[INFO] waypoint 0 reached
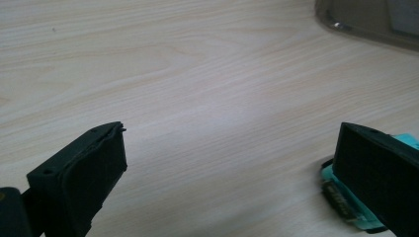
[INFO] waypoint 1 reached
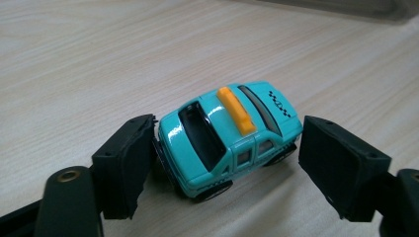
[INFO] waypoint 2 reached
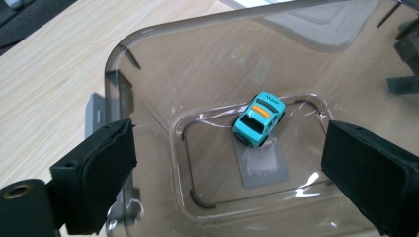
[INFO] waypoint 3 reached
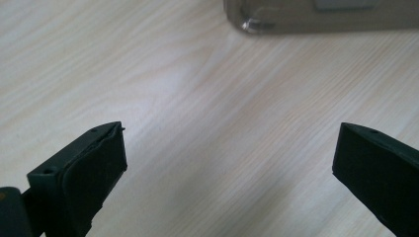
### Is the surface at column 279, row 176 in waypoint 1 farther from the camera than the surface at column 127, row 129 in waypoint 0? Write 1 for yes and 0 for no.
0

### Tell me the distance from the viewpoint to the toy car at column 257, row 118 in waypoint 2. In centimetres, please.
23.4cm

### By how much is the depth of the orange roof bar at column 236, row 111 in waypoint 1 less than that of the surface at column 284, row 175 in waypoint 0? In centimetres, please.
5.8cm

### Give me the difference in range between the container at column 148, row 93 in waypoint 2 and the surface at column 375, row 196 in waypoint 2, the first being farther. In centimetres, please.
13.0cm

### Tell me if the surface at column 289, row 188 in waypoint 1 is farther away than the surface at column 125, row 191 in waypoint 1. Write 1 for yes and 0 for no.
1

